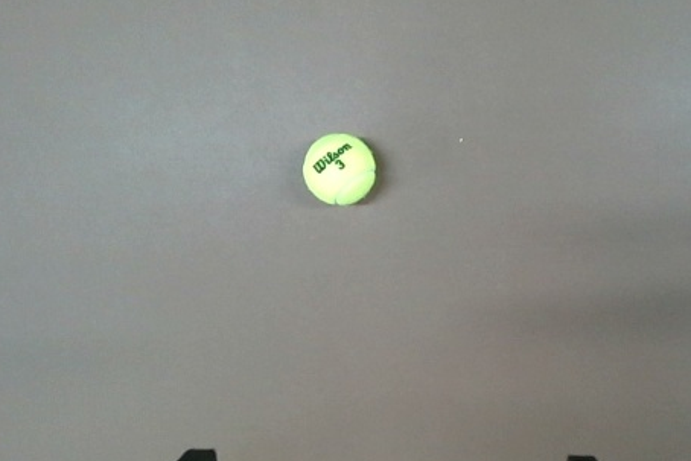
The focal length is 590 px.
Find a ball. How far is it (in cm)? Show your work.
Location: (340, 169)
Edge pixels: (302, 170), (376, 170)
Size in pixels = 376 - 302 = 74 px
Actual size ≈ 7.0 cm
Depth = focal length × actual size / size in pixels = 590 × 7.0 / 74 = 55.8 cm
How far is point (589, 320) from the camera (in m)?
0.625
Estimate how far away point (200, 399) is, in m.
0.646
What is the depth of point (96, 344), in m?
0.639
